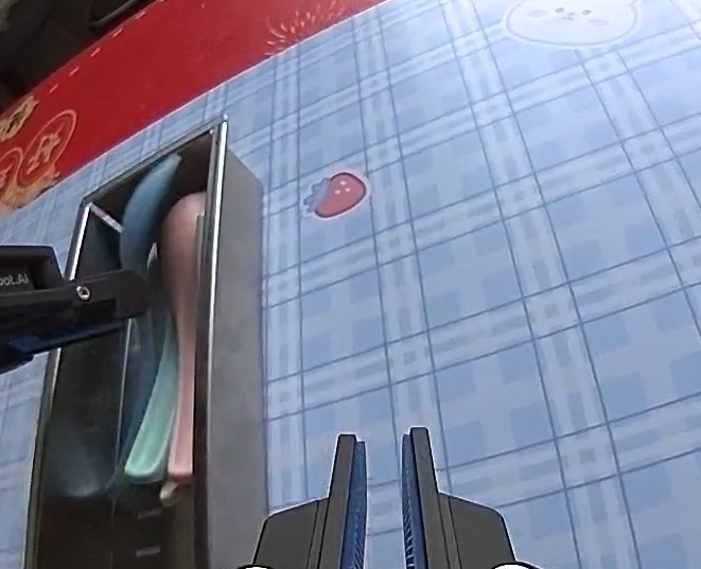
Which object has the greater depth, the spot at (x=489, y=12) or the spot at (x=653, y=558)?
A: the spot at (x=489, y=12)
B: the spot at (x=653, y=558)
A
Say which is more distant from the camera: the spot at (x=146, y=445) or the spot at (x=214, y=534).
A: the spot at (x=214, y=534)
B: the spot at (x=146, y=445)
B
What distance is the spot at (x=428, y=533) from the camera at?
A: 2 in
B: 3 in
B
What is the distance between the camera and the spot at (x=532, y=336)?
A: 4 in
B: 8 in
B
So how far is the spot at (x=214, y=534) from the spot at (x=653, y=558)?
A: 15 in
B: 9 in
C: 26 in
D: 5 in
D
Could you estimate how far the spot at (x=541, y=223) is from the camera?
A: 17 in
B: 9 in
B
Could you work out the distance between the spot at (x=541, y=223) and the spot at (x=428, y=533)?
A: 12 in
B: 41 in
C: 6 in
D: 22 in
C
